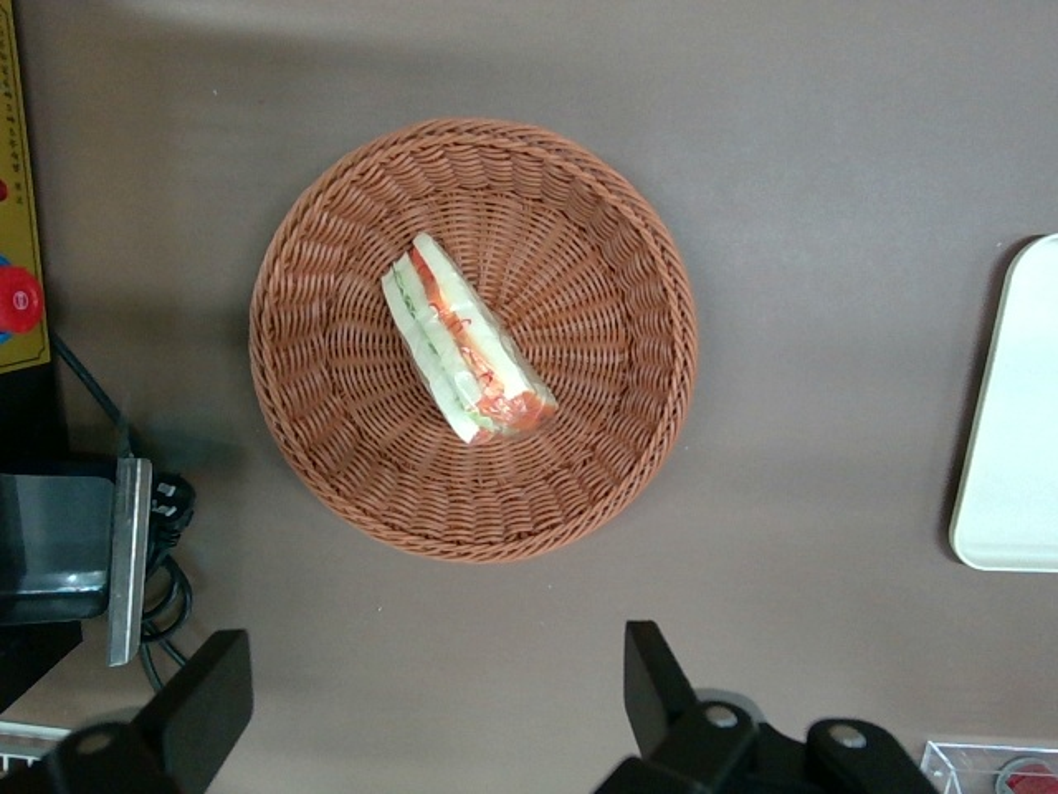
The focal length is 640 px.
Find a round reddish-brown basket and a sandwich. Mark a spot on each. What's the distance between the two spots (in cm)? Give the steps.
Round reddish-brown basket: pixel (298, 331), depth ≈ 44.1 cm
Sandwich: pixel (462, 346), depth ≈ 37.3 cm
Gap across the image ≈ 12.2 cm
Depth gap = 44.1 - 37.3 = 6.8 cm
Straight-line distance = √(gap across the image² + depth gap²) = √(12.2² + 6.8²) = 14.0 cm
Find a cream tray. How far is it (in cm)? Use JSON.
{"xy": [1012, 447], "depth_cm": 50.2}
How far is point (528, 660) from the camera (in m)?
0.540
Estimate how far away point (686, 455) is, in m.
0.500
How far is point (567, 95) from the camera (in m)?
0.437
